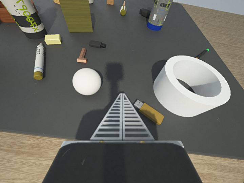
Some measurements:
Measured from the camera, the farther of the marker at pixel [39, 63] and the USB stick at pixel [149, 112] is the marker.
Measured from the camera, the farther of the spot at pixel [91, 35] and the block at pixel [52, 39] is the spot at pixel [91, 35].
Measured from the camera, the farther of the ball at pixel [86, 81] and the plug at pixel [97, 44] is the plug.
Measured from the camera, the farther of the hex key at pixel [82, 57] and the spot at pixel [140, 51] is the spot at pixel [140, 51].
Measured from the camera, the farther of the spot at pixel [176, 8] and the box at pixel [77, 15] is the spot at pixel [176, 8].
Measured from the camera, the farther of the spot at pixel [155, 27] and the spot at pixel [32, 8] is the spot at pixel [155, 27].
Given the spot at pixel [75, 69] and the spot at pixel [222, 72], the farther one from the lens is the spot at pixel [222, 72].
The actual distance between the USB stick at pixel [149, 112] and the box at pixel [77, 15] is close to 279 mm.
